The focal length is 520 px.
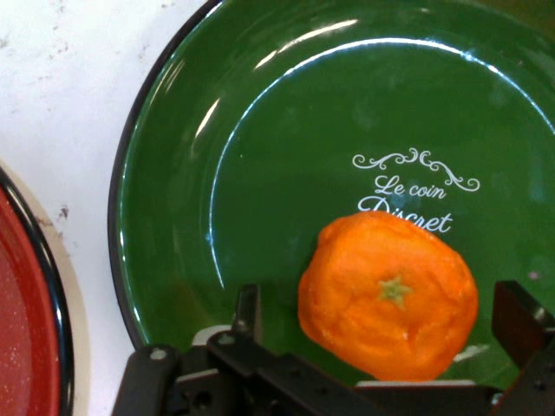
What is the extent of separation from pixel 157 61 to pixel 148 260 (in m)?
0.079

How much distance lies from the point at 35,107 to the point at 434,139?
17.7cm

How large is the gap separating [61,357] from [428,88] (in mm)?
183

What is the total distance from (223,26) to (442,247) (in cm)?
12.2

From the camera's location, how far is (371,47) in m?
0.232

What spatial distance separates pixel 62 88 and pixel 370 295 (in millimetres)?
164

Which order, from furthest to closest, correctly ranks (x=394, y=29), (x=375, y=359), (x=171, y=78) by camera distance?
(x=394, y=29) → (x=171, y=78) → (x=375, y=359)

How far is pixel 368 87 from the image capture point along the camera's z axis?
232 mm

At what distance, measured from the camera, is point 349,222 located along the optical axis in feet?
0.625

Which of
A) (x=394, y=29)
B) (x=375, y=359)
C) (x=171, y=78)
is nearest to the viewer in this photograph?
(x=375, y=359)

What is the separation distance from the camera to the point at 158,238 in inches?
8.34

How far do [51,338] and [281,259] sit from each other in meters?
0.093

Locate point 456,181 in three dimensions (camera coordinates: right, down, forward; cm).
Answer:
(7.7, -1.1, 22.6)

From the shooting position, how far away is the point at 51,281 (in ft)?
0.638

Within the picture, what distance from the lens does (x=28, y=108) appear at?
237 millimetres

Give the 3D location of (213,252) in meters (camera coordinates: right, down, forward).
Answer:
(-0.027, 0.019, 0.223)

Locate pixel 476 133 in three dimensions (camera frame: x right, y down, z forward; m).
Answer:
(0.086, -0.032, 0.228)

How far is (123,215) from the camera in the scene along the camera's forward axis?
0.200 m

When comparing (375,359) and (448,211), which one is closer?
(375,359)

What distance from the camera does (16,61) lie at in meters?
0.240

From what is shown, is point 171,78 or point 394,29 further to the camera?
point 394,29

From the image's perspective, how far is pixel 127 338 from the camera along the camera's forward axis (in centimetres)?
22.3

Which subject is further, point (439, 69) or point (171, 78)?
point (439, 69)
